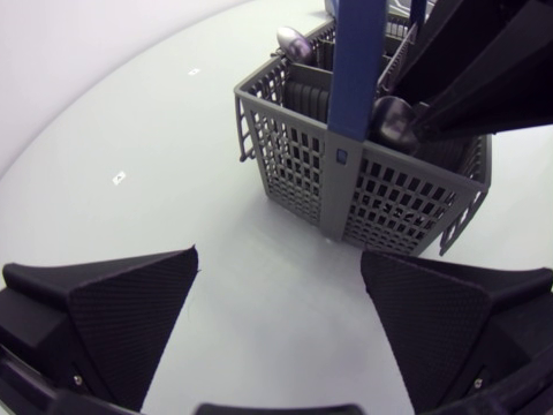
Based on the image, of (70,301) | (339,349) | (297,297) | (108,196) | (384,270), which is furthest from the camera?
(108,196)

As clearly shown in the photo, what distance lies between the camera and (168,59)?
443mm

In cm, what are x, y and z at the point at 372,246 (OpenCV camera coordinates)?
(7.5, 3.1, 19.4)

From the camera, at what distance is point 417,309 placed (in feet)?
0.216

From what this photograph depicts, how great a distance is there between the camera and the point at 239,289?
20.2cm

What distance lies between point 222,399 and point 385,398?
0.394ft

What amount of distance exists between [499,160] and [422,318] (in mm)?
304

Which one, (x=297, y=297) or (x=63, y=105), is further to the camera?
(x=63, y=105)

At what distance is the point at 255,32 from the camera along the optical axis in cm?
46.0

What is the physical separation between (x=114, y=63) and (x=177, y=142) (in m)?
0.420

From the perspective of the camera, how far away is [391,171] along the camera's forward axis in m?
0.125

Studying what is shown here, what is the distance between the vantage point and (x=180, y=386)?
16.2 cm

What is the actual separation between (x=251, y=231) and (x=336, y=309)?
9.8 centimetres

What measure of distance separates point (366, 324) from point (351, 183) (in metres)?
0.113

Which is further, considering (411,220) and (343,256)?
(343,256)

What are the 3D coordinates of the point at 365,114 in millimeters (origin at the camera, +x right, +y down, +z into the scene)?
(37, -37, 98)

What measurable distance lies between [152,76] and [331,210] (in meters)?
0.437

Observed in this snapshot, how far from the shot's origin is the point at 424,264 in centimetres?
6.9

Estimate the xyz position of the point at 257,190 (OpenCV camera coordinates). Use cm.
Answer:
(-1.8, -1.6, 24.9)

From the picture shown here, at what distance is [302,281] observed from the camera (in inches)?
7.88

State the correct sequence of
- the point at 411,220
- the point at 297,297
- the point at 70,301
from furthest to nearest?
the point at 297,297, the point at 411,220, the point at 70,301

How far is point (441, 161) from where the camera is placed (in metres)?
0.148

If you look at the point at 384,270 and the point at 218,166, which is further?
the point at 218,166
